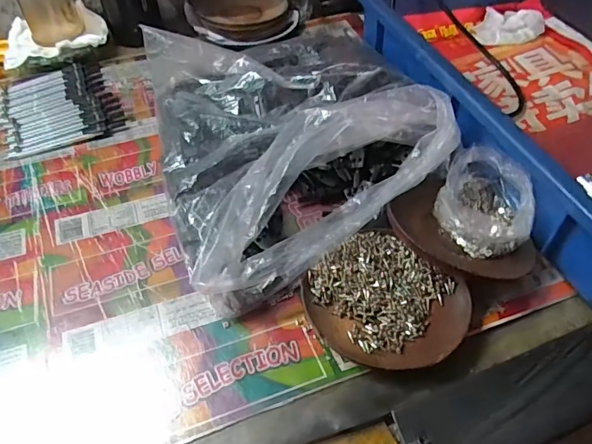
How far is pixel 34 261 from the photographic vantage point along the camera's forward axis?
36.0cm

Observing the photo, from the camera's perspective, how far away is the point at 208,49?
470 millimetres

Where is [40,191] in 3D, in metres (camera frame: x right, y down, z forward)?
(-0.230, -0.027, 0.411)

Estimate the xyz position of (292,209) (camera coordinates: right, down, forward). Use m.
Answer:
(-0.004, -0.011, 0.400)

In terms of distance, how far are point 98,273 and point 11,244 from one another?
83 millimetres

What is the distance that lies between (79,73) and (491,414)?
522 mm

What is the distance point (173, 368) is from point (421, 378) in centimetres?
16.4

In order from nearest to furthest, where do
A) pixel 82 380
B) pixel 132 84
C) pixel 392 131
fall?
pixel 82 380, pixel 392 131, pixel 132 84

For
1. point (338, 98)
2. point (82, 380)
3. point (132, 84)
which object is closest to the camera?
point (82, 380)

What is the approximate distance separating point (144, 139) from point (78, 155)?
2.50 inches

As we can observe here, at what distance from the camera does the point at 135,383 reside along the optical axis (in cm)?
29.7

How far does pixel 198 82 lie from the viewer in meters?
0.471

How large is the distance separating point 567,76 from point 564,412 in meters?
0.402

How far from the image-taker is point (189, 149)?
1.372 feet

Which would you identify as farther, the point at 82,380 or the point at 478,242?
the point at 478,242

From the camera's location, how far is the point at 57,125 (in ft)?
1.530

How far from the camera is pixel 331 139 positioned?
0.390 m

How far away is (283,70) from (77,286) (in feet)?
0.946

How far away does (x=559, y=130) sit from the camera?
0.456 metres

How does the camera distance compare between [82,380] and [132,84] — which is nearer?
[82,380]

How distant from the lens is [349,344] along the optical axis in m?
0.299

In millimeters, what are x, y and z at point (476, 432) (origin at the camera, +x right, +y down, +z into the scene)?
(109, 127, 273)

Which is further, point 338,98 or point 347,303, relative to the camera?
point 338,98
